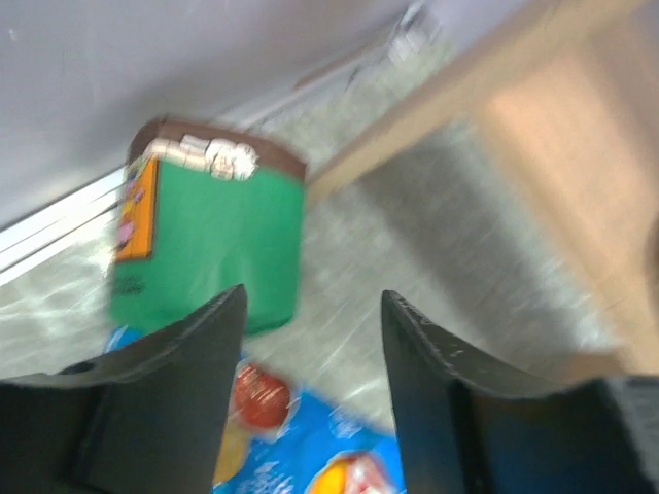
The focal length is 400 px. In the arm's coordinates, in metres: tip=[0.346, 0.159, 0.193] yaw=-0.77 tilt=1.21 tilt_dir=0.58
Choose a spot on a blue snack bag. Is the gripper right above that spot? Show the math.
Blue snack bag: pixel (310, 448)
Where the gripper would land: (201, 327)
Gap right in the image ≈ 0.073 m
Gap up in the image ≈ -0.082 m
Image right, in the arm's axes = (cos(yaw), sin(yaw)) = (cos(-0.77), sin(-0.77)) = (0.718, -0.696)
Image up, in the arm's axes = (-sin(yaw), cos(yaw)) = (0.696, 0.718)
Move = gap right × image right + gap up × image up = 0.073 × (0.718, -0.696) + (-0.082) × (0.696, 0.718) = (-0.005, -0.110) m
New position = tip + move = (0.346, 0.159) + (-0.005, -0.110) = (0.341, 0.049) m
Distance to move = √((-0.005)² + (-0.110)²) = 0.110 m
Lined up (within 0.02 m)? 0.110 ≥ 0.02, so no
